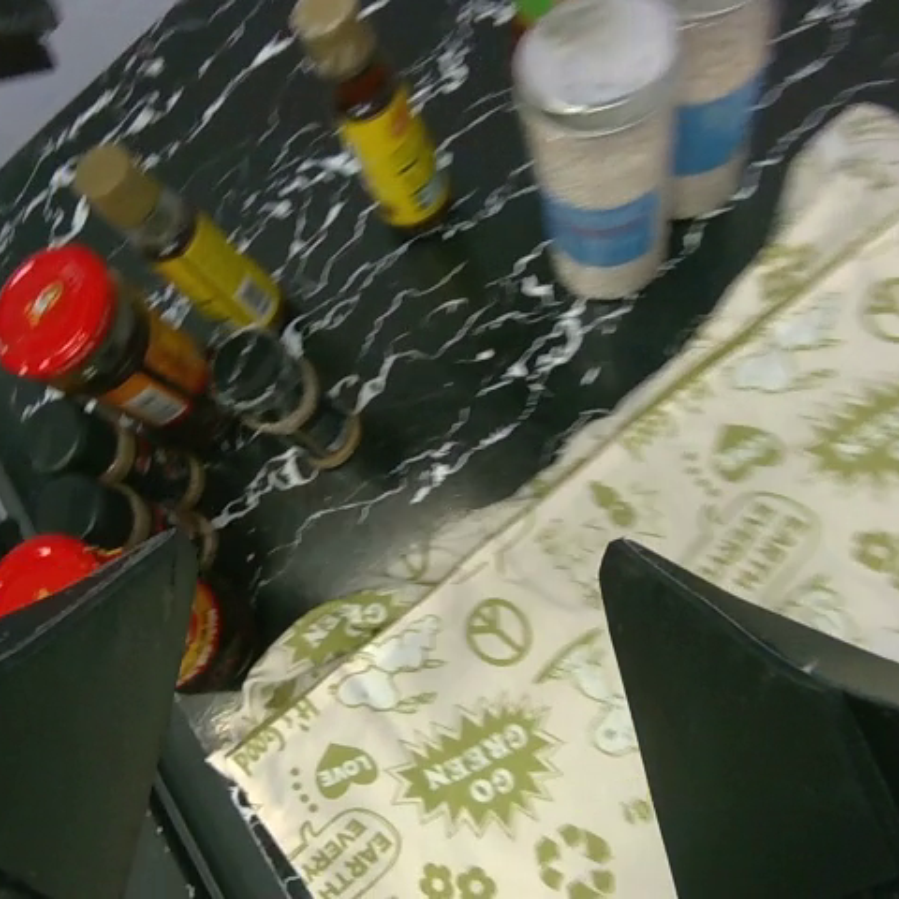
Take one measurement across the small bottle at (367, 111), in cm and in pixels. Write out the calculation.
Physical size: about 3.7 cm
Edges: (340, 125), (407, 92)
Size in pixels = sqrt((407 - 340)^2 + (125 - 92)^2) = 75 px
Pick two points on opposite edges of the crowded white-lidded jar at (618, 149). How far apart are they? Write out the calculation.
Physical size: about 5.5 cm
Edges: (530, 149), (669, 149)
Size in pixels = 669 - 530 = 139 px
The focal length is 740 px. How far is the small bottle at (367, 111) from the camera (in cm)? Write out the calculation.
Distance = focal length * physical size / size in pixels = 740 * 3.7 / 75 = 36.5 cm
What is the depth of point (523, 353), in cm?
40.5
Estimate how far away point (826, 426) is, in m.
0.32
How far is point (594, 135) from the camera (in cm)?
27.4
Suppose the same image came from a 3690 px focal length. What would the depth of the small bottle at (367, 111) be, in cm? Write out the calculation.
Distance = focal length * physical size / size in pixels = 3690 * 3.7 / 75 = 182.0 cm
